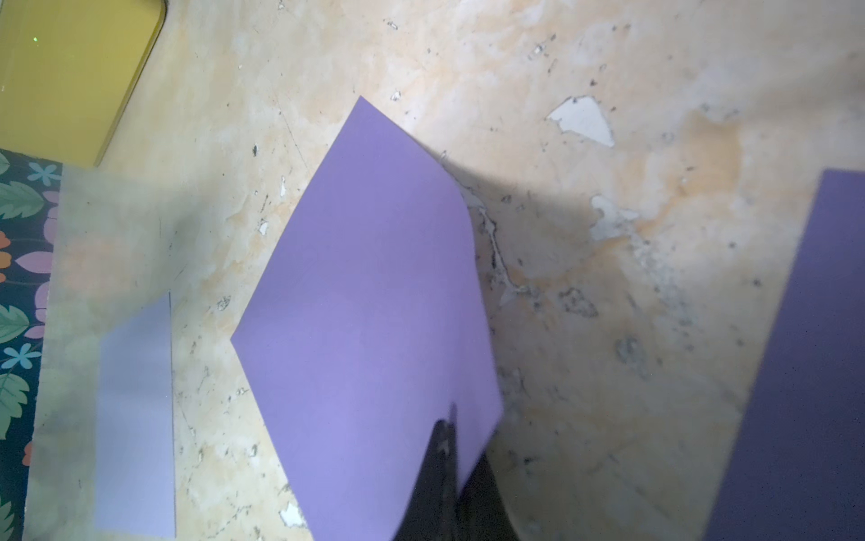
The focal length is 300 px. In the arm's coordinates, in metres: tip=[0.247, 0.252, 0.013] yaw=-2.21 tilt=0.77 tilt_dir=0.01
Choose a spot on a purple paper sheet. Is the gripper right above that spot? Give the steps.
Purple paper sheet: at (361, 336)
Going straight down, the gripper lands at: (456, 429)
Gap right in the picture: about -0.039 m
Gap up in the picture: about 0.026 m
Picture right, in the arm's axes = (cos(yaw), sin(yaw)) = (cos(-2.21), sin(-2.21)) = (-0.597, -0.803)
Picture up, in the arm's axes = (-sin(yaw), cos(yaw)) = (0.803, -0.597)
Move = gap right * picture right + gap up * picture up = -0.039 * (-0.597, -0.803) + 0.026 * (0.803, -0.597) = (0.044, 0.016) m
New position = tip + move = (0.247, 0.252) + (0.044, 0.016) = (0.291, 0.268) m
Distance to move = sqrt(0.044^2 + 0.016^2) = 0.047 m
Lined up (within 0.02 m)? 0.047 >= 0.02, so no
